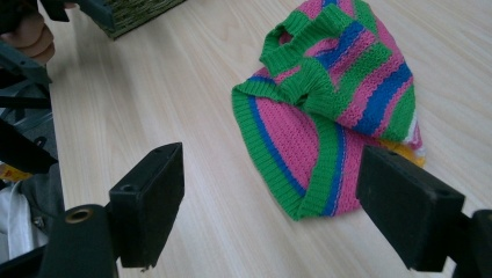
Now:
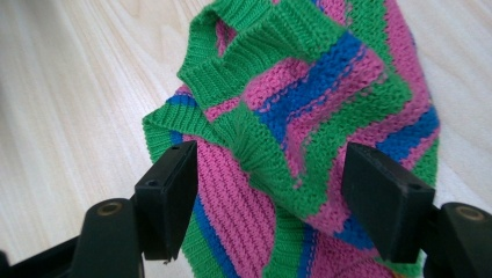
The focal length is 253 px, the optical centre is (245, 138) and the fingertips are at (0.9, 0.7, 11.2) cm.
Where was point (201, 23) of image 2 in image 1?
[273, 35]
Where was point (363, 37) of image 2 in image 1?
[364, 24]
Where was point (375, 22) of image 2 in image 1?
[369, 18]
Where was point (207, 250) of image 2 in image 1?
[272, 163]
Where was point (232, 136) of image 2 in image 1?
[293, 87]
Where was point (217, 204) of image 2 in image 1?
[280, 134]
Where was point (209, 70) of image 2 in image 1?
[282, 51]
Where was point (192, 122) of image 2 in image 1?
[263, 89]
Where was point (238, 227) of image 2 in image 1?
[294, 148]
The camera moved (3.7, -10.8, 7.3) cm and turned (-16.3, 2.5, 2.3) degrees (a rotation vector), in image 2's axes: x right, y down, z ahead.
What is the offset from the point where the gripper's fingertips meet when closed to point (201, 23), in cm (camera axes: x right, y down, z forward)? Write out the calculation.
In image 1: (273, 35)
Lens distortion: small
Without the rotation = (273, 35) rotated by (16.3, -2.5, -2.3) degrees = (259, -63)
Disparity in y = -63 − 23 = -86 px
Pixels from centre = -63 − 138 = -201 px
Depth = (focal length × move down − pixels from centre × move ahead) ÷ disparity = (253 × (-10.8) − (-201) × 7.3) ÷ (-86) = (-2732.4 − (-1467.3)) ÷ (-86) = -1265.1 ÷ (-86) = 14.7 cm
Right of the camera = (x − centre x) × depth ÷ focal length = (201 − 245) × 14.7 ÷ 253 = -2.6 cm
Down from the camera = (y − centre y) × depth ÷ focal length = (23 − 138) × 14.7 ÷ 253 = -6.7 cm
Offset = (right, down, depth) − fingertips = (-2.6, -6.7, 14.7) − (0.9, 0.7, 11.2) = (-3.5, -7.4, 3.5) cm
Would the fingertips close on that exact spot? no
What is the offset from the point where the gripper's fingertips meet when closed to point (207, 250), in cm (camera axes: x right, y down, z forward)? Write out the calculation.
In image 1: (272, 163)
Lens distortion: small
Without the rotation = (272, 163) rotated by (16.3, -2.5, -2.3) degrees = (261, 90)
Disparity in y = 90 − 250 = -160 px
Pixels from centre = 90 − 138 = -48 px
Depth = (focal length × move down − pixels from centre × move ahead) ÷ disparity = (253 × (-10.8) − (-48) × 7.3) ÷ (-160) = (-2732.4 − (-350.4)) ÷ (-160) = -2382 ÷ (-160) = 14.9 cm
Right of the camera = (x − centre x) × depth ÷ focal length = (207 − 245) × 14.9 ÷ 253 = -2.2 cm
Down from the camera = (y − centre y) × depth ÷ focal length = (250 − 138) × 14.9 ÷ 253 = 6.6 cm
Offset = (right, down, depth) − fingertips = (-2.2, 6.6, 14.9) − (0.9, 0.7, 11.2) = (-3.1, 5.9, 3.7) cm
Would the fingertips close on that exact spot? no
